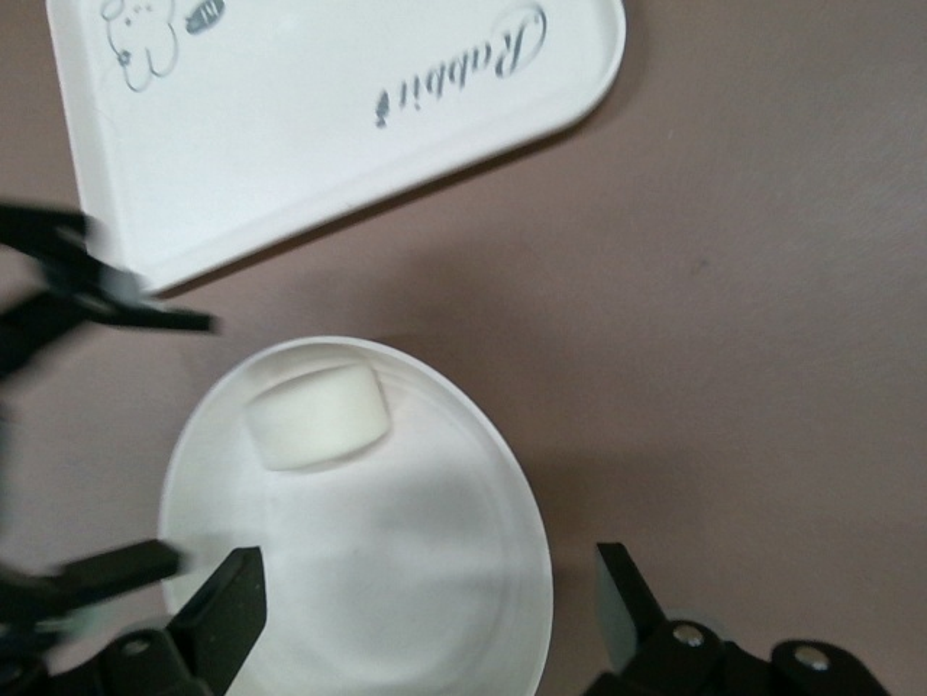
Give the along-axis distance from the fingertip plane to the plate at pixel x=410, y=586. Use millimeters. No need to be exact. Tell me briefly.
=> Estimated 69 mm.
side-to-side offset of the plate at pixel x=410, y=586 from fingertips
Use millimeters. No need to be exact. Tell me briefly.
=> Looks like 13 mm left.
